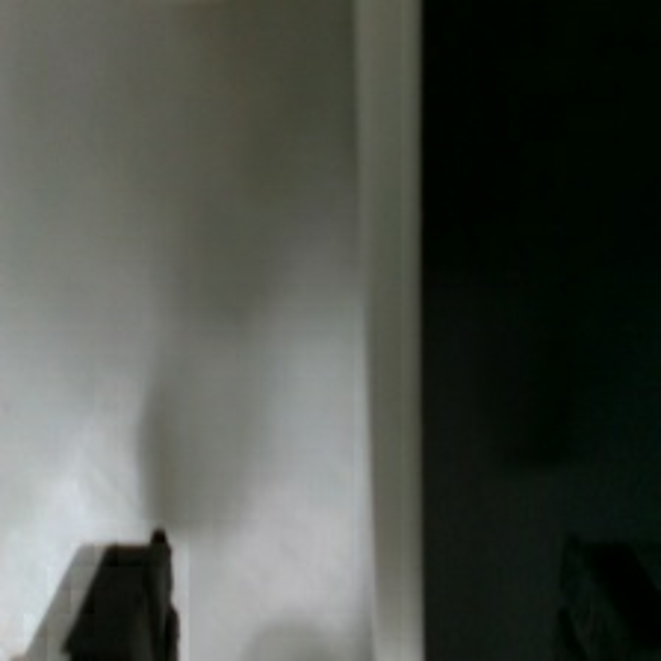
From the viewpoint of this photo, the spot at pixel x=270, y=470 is 96 mm away.
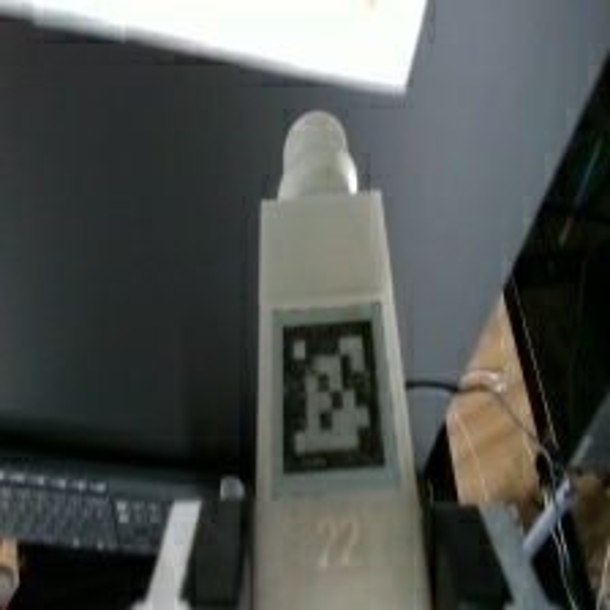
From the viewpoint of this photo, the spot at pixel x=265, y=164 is 310 mm away.
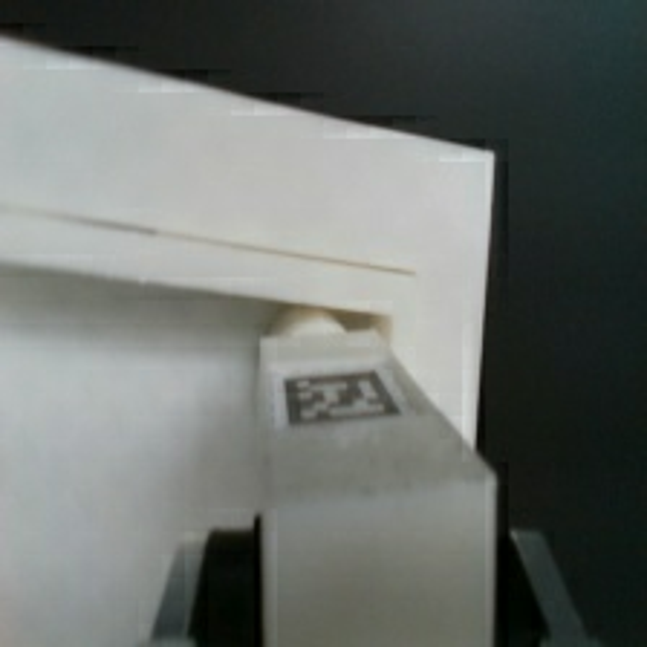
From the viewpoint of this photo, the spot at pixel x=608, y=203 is 158 mm away.
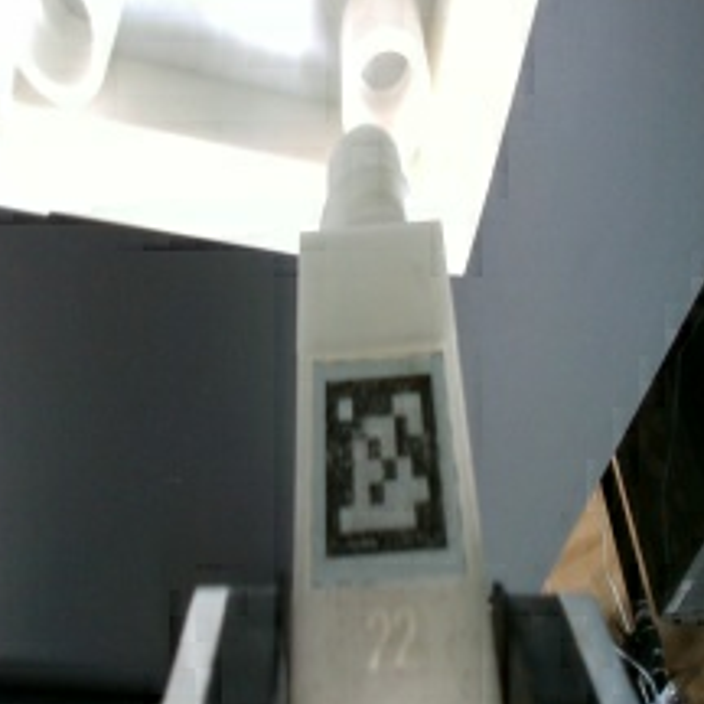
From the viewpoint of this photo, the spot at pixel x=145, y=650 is 420 mm away.
